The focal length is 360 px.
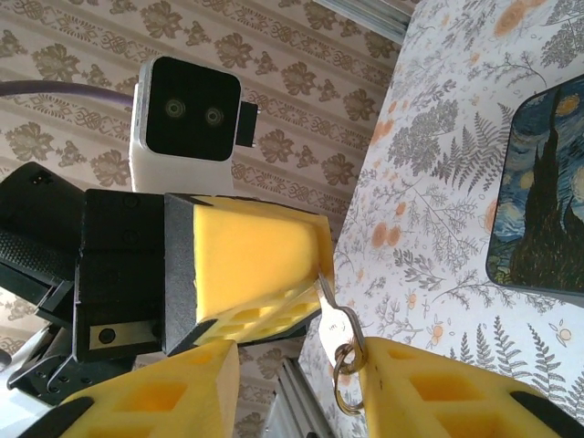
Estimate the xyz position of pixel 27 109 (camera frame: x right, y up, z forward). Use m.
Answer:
(-0.452, 0.184, 0.597)

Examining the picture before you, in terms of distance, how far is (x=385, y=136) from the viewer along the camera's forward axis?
612 millimetres

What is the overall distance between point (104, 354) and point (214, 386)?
0.304 feet

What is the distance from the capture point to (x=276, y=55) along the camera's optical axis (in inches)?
27.30

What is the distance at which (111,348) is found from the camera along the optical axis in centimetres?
13.9

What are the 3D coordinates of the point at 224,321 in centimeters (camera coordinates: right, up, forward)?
(-2.0, -3.0, 10.4)

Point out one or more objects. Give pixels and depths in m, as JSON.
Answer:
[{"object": "key", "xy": [336, 320], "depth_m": 0.090}]

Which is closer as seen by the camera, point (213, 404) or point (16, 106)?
point (213, 404)

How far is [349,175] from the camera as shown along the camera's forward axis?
74.7 centimetres

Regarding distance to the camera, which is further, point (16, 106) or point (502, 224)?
point (16, 106)

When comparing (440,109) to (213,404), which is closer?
(213,404)

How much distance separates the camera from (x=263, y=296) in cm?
9.6

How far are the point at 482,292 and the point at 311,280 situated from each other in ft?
0.925

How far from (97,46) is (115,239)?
2.081ft

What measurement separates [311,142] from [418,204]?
0.324 meters

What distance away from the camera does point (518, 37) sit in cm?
37.3

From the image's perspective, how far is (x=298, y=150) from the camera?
718mm

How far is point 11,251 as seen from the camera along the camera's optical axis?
0.595ft
